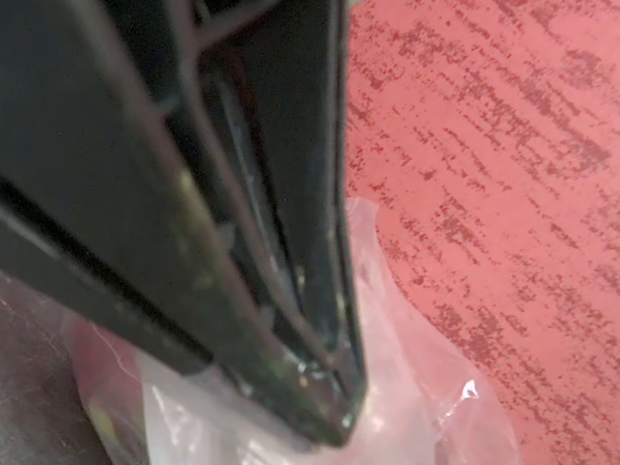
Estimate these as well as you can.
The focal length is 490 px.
Comparing how far the surface at (x=331, y=113) and the surface at (x=589, y=398) are from the camera, the farther is the surface at (x=589, y=398).
The picture puts the surface at (x=599, y=323) at a depth of 47.0 centimetres.
In this image, the depth of the surface at (x=487, y=337) is roughly 50.6 centimetres.
